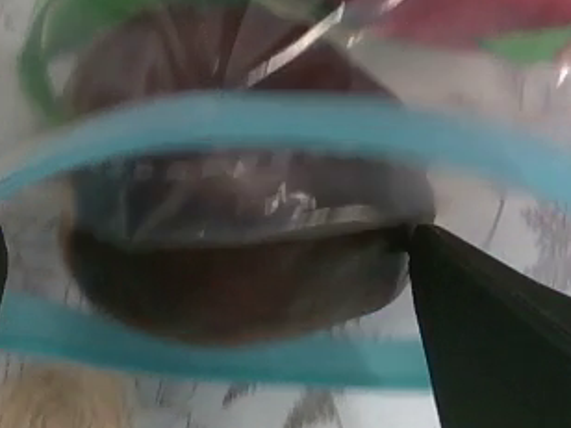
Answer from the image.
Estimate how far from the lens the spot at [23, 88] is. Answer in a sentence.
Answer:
The spot at [23, 88] is at a depth of 18.9 centimeters.
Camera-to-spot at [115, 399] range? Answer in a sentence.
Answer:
From the lens, the spot at [115, 399] is about 19.5 centimeters away.
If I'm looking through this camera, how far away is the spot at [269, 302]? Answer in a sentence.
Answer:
Judging by eye, the spot at [269, 302] is 14.3 centimeters from the camera.
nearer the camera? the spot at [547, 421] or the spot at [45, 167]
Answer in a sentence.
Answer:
Checking the spot at [547, 421] against the spot at [45, 167], the one with less depth is the spot at [547, 421].
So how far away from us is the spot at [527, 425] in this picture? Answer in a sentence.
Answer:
In camera coordinates, the spot at [527, 425] has a depth of 10.0 centimeters.
